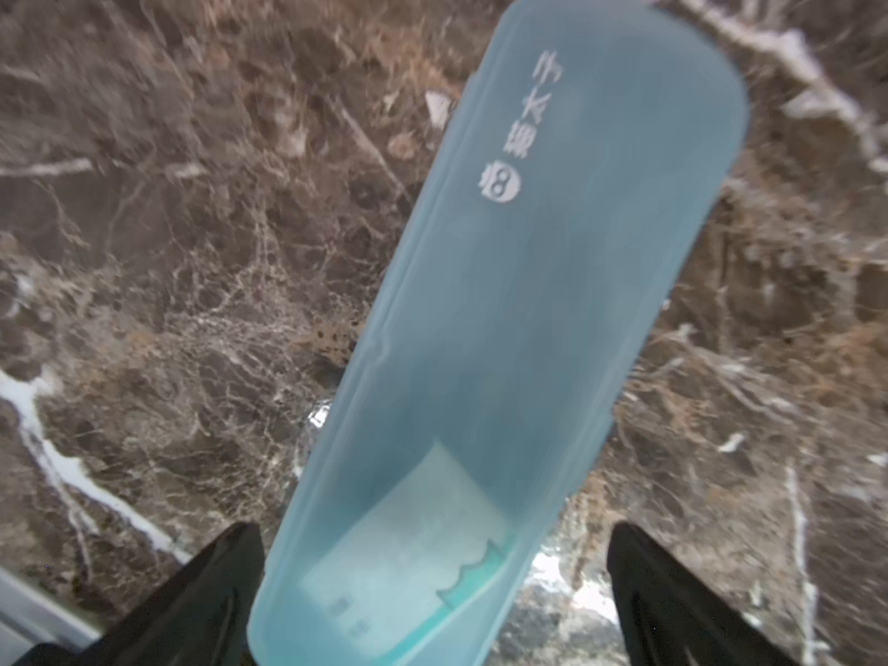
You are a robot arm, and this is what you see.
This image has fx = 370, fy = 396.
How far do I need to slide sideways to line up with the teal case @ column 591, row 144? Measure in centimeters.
right: 4.3 centimeters

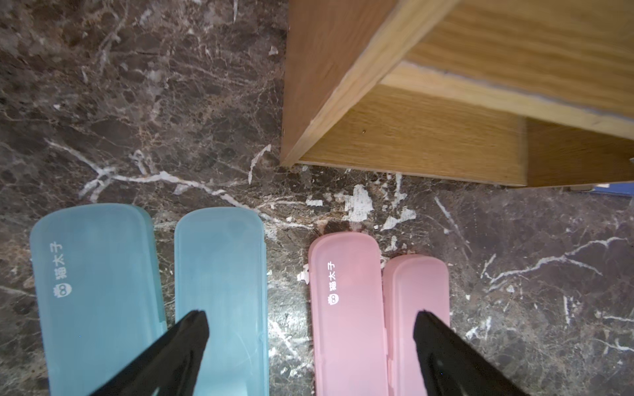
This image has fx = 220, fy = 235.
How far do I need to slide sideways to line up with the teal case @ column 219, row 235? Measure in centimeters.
left: 7.9 centimeters

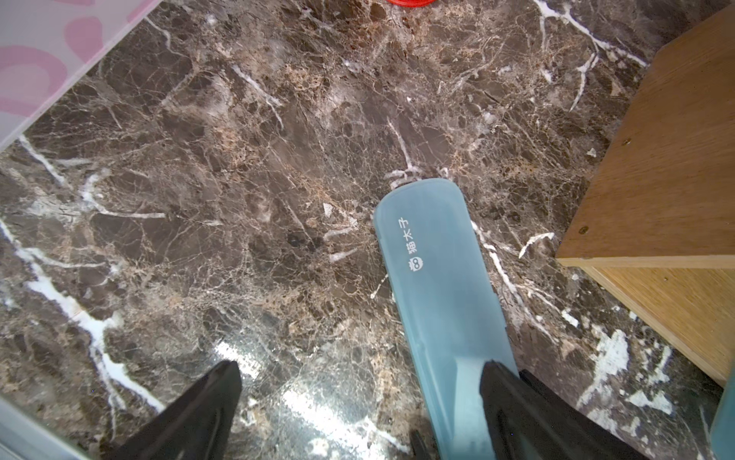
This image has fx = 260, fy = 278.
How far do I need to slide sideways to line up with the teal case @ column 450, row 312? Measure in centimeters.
right: 6.9 centimeters

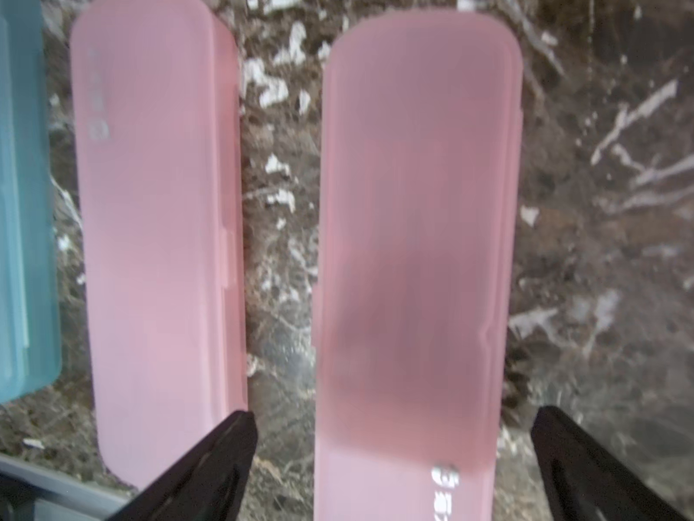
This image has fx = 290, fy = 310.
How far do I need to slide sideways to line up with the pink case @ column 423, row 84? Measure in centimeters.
right: 1.2 centimeters

